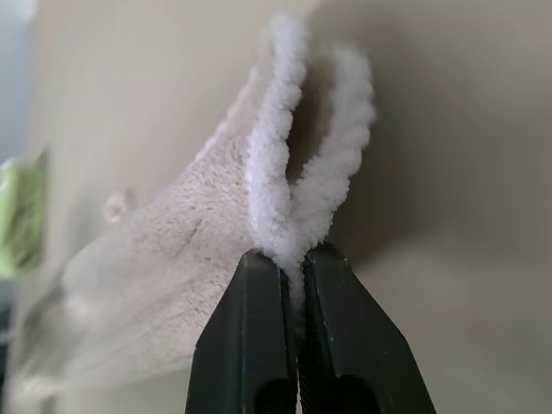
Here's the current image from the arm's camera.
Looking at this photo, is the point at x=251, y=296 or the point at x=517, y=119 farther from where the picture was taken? My answer is the point at x=517, y=119.
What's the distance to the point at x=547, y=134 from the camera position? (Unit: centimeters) Roughly 8.9 cm.
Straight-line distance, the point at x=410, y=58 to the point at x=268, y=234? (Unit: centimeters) I get 6.1 cm.
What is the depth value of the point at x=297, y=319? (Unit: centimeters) The point at x=297, y=319 sits about 7.6 cm away.
